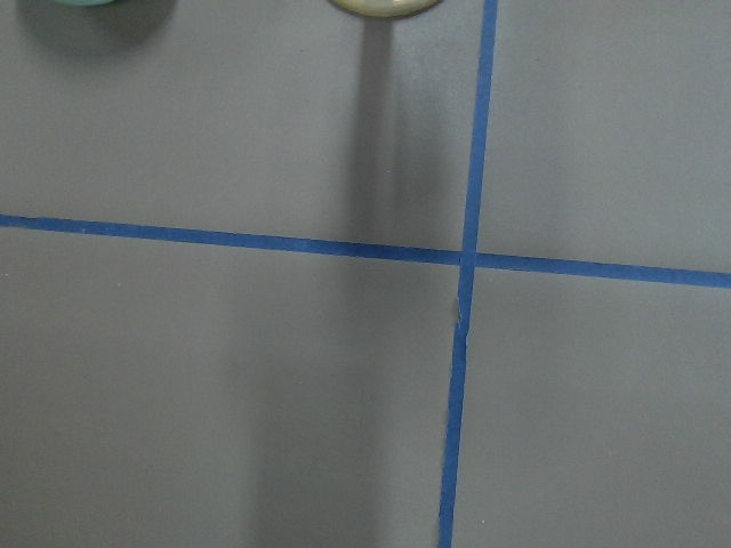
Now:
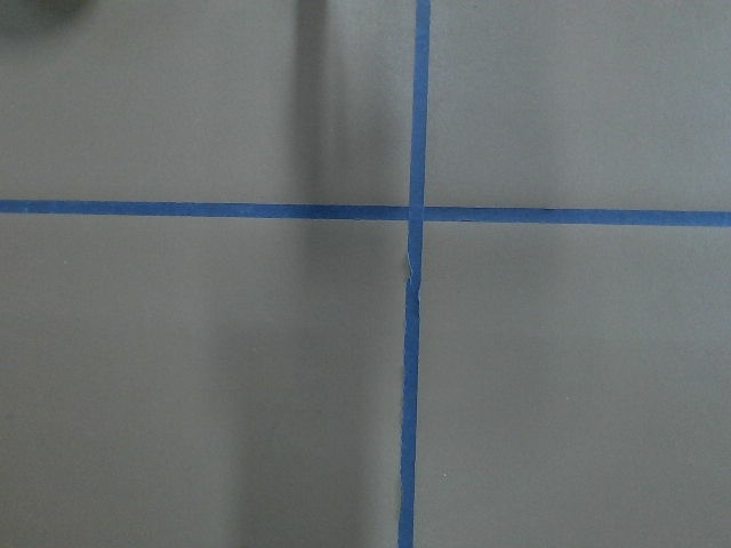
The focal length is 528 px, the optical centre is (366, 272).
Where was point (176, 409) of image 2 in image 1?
[219, 437]
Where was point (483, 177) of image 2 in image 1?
[536, 228]
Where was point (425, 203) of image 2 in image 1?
[477, 250]
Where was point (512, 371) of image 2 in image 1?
[555, 422]
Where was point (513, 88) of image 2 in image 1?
[570, 142]
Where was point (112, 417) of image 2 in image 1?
[155, 440]
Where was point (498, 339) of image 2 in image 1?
[543, 389]
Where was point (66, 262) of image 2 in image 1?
[120, 284]
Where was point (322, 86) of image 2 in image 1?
[382, 128]
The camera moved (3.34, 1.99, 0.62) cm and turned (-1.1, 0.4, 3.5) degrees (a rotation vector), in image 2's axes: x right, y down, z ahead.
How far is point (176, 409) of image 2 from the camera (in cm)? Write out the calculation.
Same point in image 1: (219, 437)
Lens distortion: small
Corrected for the turn = (219, 437) rotated by (1.1, -0.4, -3.5) degrees = (226, 435)
Parallax in x = 226 - 176 = 50 px
Pixels from centre = 226 - 366 = -140 px
Depth = (focal length * move right - pixels from centre * move ahead) / parallax = (528 * 3.34 - (-140) * 0.62) / 50 = (1763.52 - (-86.8)) / 50 = 1850.32 / 50 = 37.0 cm
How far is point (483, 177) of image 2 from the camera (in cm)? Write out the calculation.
Same point in image 1: (536, 228)
Lens distortion: small
Corrected for the turn = (536, 228) rotated by (1.1, -0.4, -3.5) degrees = (529, 208)
Parallax in x = 529 - 483 = 46 px
Pixels from centre = 529 - 366 = 163 px
Depth = (focal length * move right - pixels from centre * move ahead) / parallax = (528 * 3.34 - 163 * 0.62) / 46 = (1763.52 - 101.06) / 46 = 1662.46 / 46 = 36.1 cm
